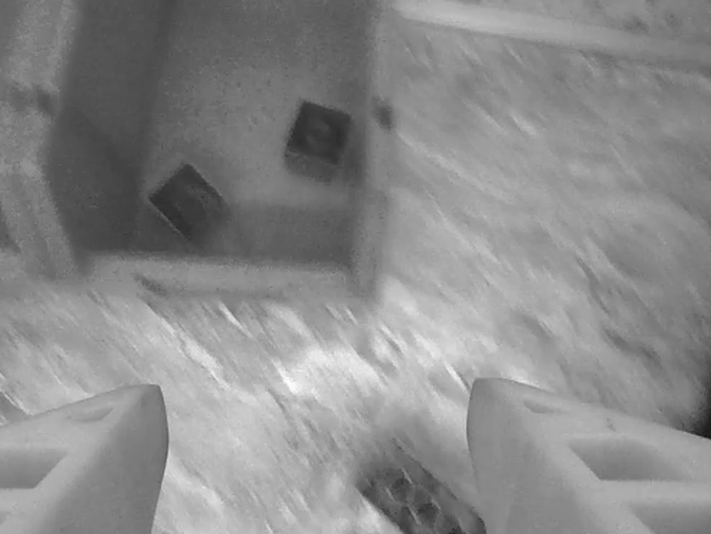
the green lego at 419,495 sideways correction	0.050 meters to the right
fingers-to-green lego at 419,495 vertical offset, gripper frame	0.170 meters down
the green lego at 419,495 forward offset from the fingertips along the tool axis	0.110 meters
